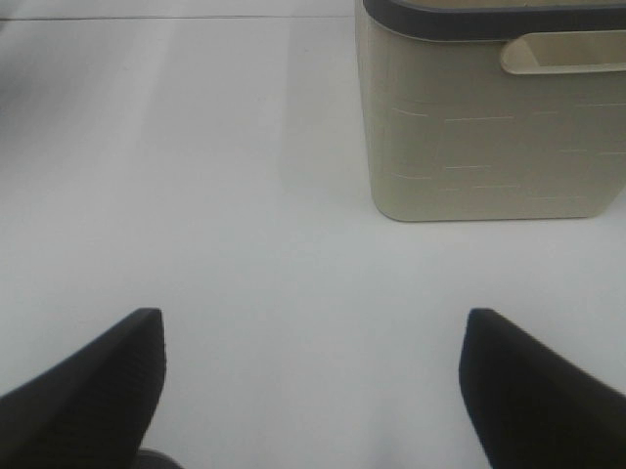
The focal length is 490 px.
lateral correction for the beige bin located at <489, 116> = Right.
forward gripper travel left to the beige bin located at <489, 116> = 20.5 cm.
